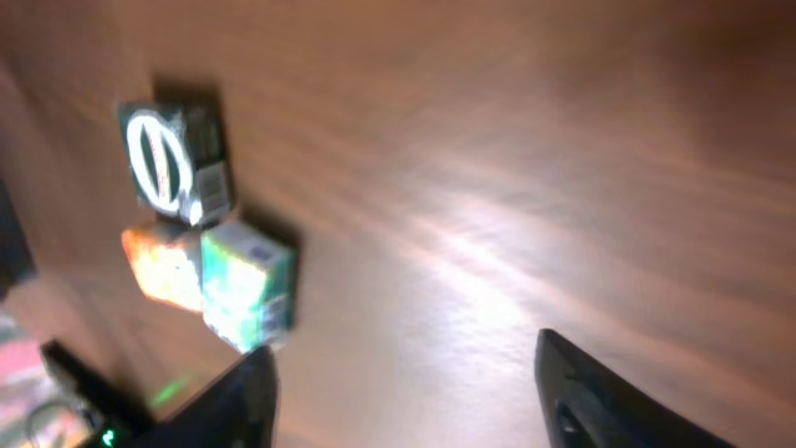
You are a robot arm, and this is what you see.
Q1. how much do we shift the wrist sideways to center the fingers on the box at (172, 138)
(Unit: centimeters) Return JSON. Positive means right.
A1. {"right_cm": -12.1}

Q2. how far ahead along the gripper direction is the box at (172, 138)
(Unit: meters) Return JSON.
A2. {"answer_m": 0.143}

